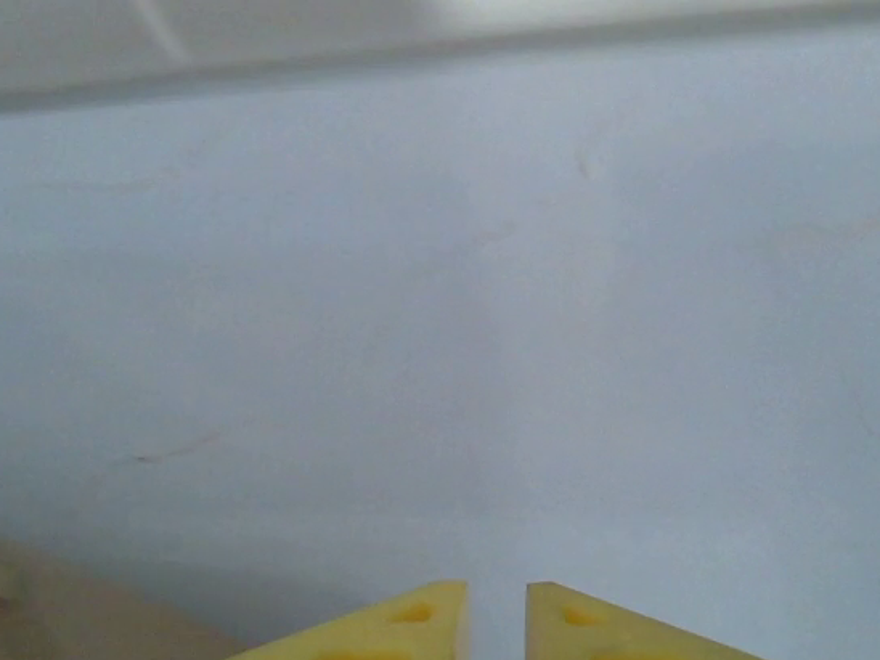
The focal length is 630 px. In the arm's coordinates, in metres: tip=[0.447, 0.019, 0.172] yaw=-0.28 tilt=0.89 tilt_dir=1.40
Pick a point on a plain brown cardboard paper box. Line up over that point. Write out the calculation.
Plain brown cardboard paper box: pixel (47, 609)
Where the gripper would land: (547, 645)
Offset right in the picture ≈ -0.219 m
Offset up in the picture ≈ 0.012 m
Picture right, in the arm's axes = (cos(yaw), sin(yaw)) = (cos(-0.28), sin(-0.28)) = (0.961, -0.276)
Picture up, in the arm's axes = (-sin(yaw), cos(yaw)) = (0.276, 0.961)
Move = offset right × picture right + offset up × picture up = -0.219 × (0.961, -0.276) + 0.012 × (0.276, 0.961) = (-0.207, 0.072) m
Goal = tip + move = (0.447, 0.019) + (-0.207, 0.072) = (0.240, 0.091) m
Distance to move = √((-0.207)² + 0.072²) = 0.219 m
Lined up already (within 0.02 m)? 0.219 ≥ 0.02, so no
